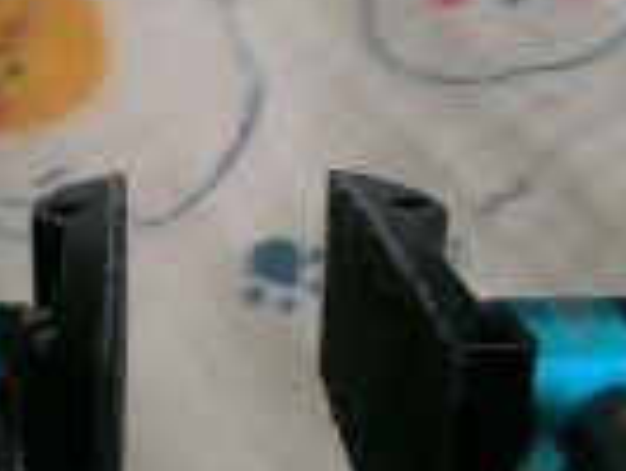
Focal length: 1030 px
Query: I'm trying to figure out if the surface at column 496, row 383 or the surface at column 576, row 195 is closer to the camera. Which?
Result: The surface at column 496, row 383
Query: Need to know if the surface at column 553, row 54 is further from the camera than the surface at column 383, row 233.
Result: Yes
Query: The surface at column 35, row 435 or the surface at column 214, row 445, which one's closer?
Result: The surface at column 35, row 435
